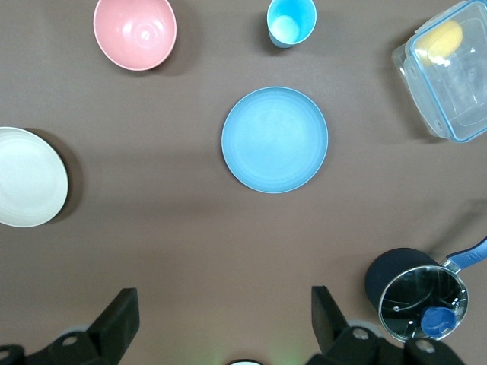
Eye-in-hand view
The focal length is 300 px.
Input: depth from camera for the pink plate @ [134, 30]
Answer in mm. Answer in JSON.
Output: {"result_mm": 526}
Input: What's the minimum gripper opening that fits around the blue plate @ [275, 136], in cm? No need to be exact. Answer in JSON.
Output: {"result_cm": 20}
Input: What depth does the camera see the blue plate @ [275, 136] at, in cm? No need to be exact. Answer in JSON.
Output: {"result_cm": 58}
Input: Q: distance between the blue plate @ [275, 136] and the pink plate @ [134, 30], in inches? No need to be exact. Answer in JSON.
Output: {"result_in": 13}
